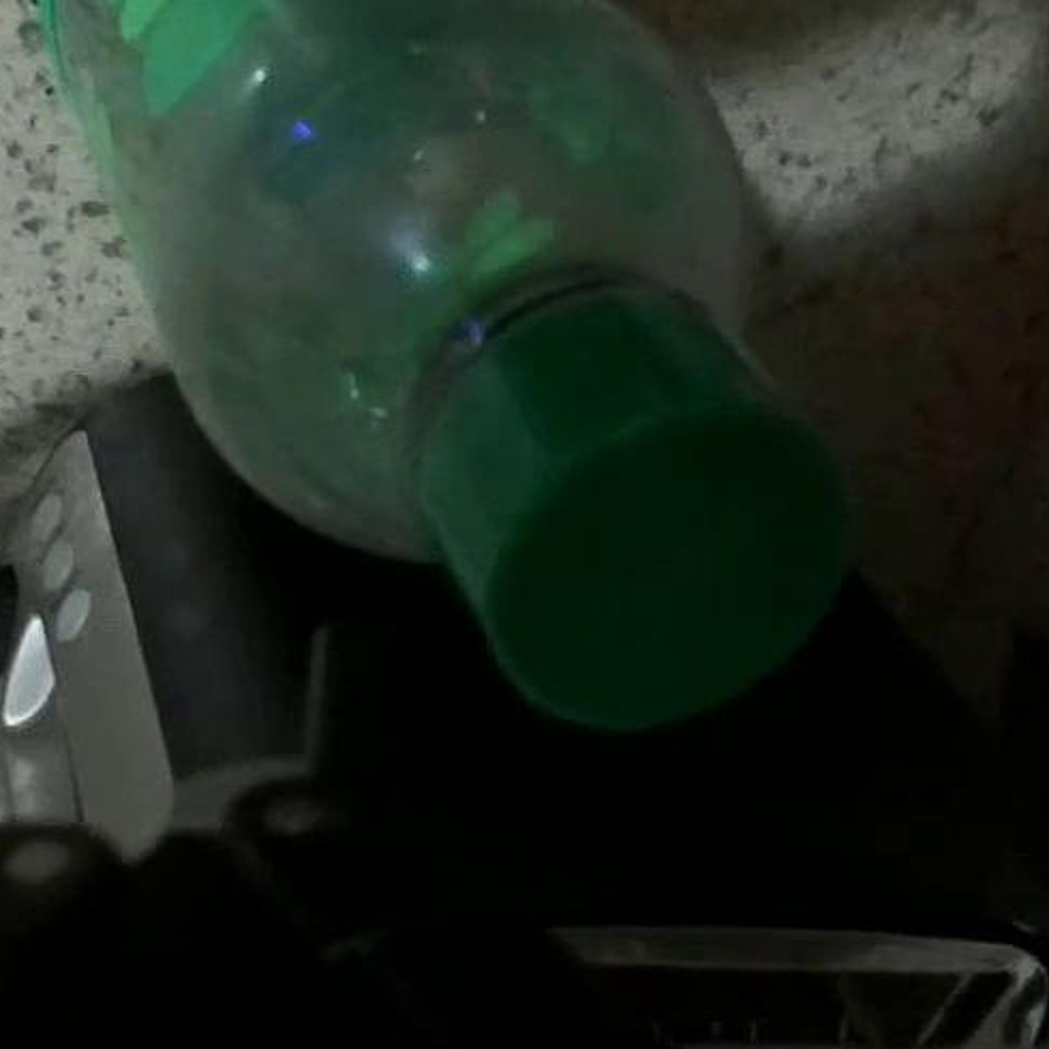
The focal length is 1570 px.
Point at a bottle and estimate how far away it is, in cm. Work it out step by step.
Location: (409, 148)
Opposite edges: (255, 487), (620, 9)
Apparent size = sqrt((620 - 255)**2 + (487 - 9)**2) = 601 px
Physical size ~ 7.8 cm
Distance from the camera = focal length * physical size / apparent size = 1570 * 7.8 / 601 = 20.4 cm
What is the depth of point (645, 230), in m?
0.18
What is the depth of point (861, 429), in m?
0.50
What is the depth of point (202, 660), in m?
0.32
